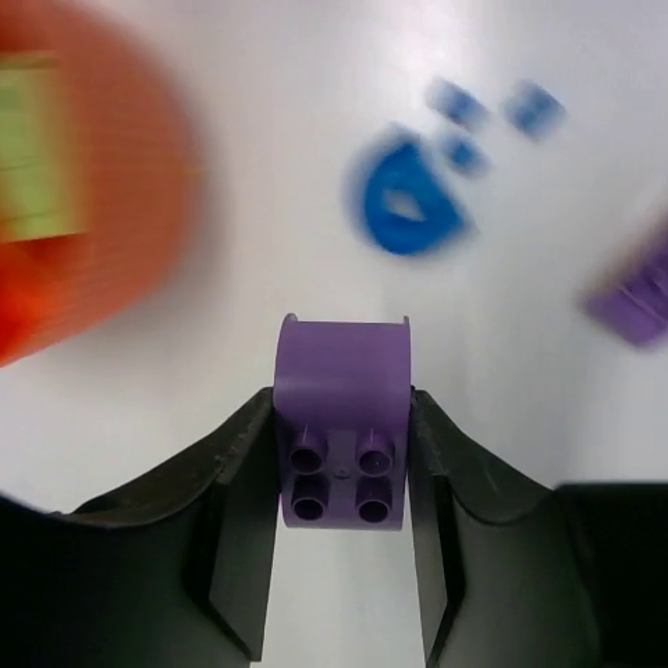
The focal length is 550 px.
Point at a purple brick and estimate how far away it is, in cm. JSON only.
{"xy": [341, 395], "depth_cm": 12.7}
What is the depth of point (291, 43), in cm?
24.0
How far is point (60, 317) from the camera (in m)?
0.190
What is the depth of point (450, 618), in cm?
7.2
